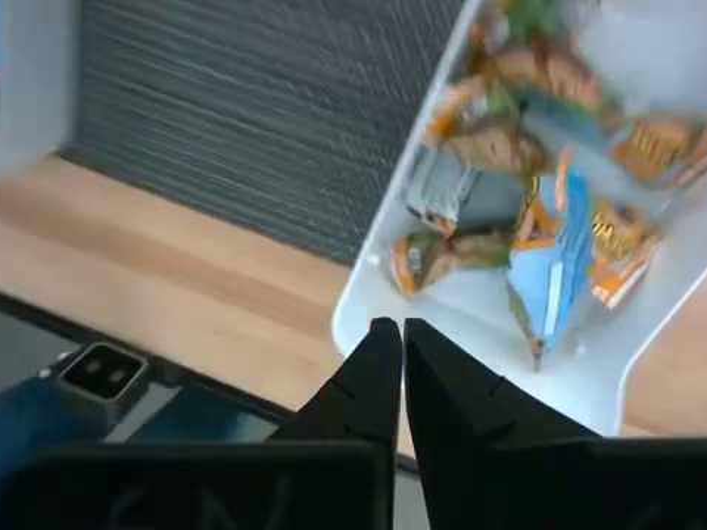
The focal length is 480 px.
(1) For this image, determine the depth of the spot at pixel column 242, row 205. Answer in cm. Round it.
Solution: 29 cm or so.
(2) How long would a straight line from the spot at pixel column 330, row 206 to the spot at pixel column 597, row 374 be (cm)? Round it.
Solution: Around 17 cm, point to point.
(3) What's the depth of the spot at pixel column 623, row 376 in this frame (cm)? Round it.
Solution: 22 cm from the camera.
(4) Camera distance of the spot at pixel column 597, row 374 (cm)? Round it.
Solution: The spot at pixel column 597, row 374 sits about 23 cm away.
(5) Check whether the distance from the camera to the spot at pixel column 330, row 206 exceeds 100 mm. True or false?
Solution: True
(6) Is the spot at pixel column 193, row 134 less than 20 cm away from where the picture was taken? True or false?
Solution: False
